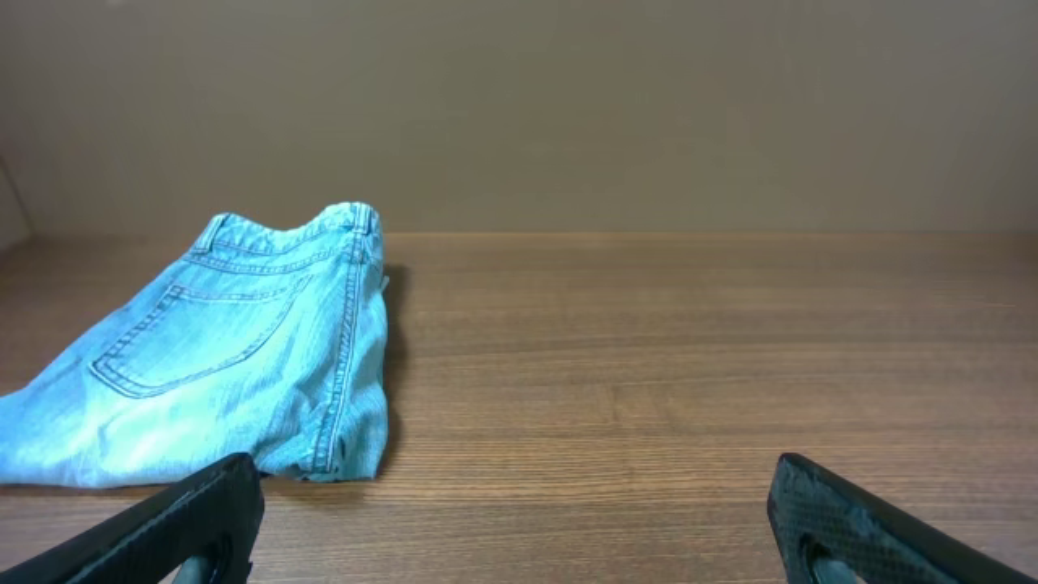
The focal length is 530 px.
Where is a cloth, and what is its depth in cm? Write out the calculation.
Position in the image: (229, 365)
Edges: (66, 350), (384, 340)
Size in pixels = sqrt((384 - 66)^2 + (350 - 340)^2) = 318 px
Physical size ≈ 22.0 cm
Depth = focal length * physical size / size in pixels = 530 * 22.0 / 318 = 36.7 cm
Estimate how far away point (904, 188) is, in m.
0.611
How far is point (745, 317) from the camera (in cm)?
47.1
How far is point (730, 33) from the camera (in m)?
0.517
